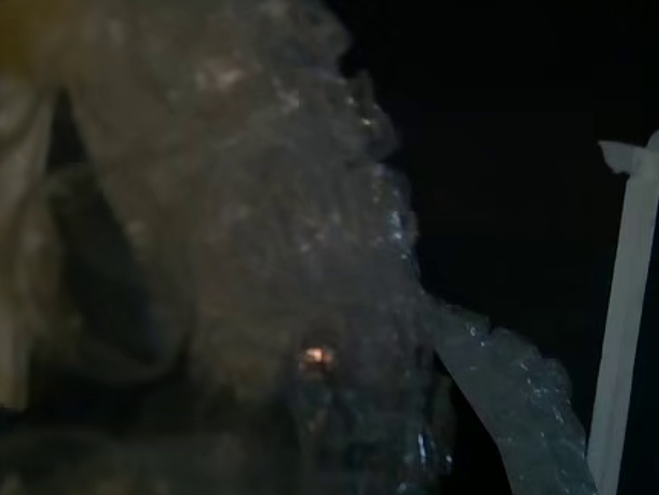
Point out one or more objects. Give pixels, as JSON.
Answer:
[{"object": "bubble wrap", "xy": [270, 267]}]

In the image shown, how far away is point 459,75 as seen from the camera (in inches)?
23.23

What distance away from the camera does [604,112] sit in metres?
0.60

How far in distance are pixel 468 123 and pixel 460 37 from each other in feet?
0.28

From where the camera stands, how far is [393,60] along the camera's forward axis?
58.7 cm

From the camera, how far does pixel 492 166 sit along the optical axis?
594mm

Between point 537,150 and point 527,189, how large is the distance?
1.50 inches

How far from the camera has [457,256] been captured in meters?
0.60

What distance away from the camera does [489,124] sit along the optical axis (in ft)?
1.94

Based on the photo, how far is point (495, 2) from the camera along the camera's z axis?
1.961 feet

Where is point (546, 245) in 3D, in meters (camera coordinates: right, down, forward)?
(0.210, -0.002, 0.609)

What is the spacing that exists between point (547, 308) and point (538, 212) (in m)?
0.10

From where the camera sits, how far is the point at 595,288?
2.014 feet

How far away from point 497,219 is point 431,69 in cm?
15.8

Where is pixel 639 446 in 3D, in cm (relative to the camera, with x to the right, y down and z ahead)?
(30.8, 19.7, 63.0)
